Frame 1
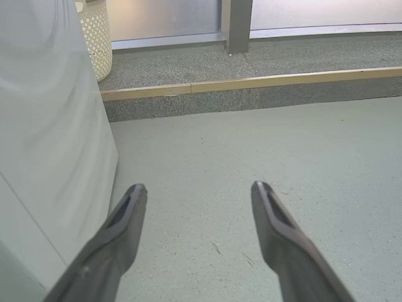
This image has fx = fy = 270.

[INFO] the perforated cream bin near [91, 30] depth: 80.5 cm
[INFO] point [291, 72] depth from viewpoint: 99.4 cm
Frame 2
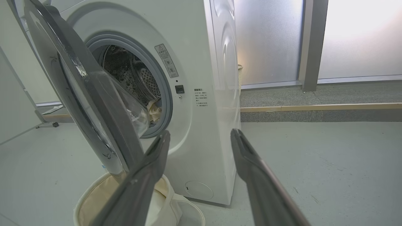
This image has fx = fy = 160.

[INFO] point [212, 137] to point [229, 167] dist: 18.5 cm
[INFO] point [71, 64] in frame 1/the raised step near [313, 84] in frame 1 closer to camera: point [71, 64] in frame 1
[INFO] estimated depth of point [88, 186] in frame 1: 53.8 cm
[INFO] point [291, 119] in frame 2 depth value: 106.6 cm
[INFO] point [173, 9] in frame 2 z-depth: 32.2 cm
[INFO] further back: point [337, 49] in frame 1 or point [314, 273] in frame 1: point [337, 49] in frame 1
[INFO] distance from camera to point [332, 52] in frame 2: 109.5 cm
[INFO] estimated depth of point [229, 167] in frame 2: 56.1 cm
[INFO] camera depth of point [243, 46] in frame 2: 124.7 cm
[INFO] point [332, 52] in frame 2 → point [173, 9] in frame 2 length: 131.1 cm
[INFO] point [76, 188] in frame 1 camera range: 47.6 cm
